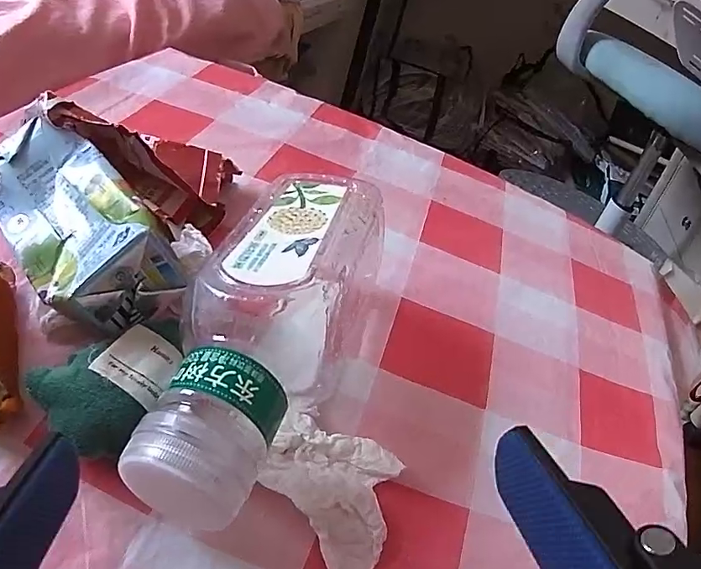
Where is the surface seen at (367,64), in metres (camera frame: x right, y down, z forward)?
(0.056, -0.580, 1.282)

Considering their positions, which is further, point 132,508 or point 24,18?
point 24,18

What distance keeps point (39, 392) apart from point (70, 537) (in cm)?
5.3

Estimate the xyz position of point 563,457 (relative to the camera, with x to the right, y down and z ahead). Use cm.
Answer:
(10.5, 8.2, 22.5)

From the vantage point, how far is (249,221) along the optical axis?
207 mm

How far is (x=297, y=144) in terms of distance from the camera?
0.367m

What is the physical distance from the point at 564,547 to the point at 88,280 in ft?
0.566

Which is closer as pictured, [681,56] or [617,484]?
[617,484]

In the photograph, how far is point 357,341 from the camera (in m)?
0.247

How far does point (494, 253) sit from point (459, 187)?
7.5cm

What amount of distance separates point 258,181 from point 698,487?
3.175ft

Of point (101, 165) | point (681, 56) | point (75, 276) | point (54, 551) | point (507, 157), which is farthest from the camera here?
point (507, 157)

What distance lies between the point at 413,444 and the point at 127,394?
119mm

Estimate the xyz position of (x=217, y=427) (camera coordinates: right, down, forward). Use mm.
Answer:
(-37, 41, 140)

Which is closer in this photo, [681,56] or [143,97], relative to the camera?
[143,97]

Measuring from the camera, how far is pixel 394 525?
181 mm

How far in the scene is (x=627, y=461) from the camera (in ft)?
0.756

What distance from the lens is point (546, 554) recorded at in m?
0.084

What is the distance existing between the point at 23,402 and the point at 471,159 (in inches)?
53.98

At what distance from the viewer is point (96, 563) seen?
5.40 inches

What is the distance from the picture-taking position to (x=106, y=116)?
0.334 m

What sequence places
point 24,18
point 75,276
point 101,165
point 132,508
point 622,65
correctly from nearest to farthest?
1. point 132,508
2. point 75,276
3. point 101,165
4. point 24,18
5. point 622,65

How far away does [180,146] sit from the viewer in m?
0.289
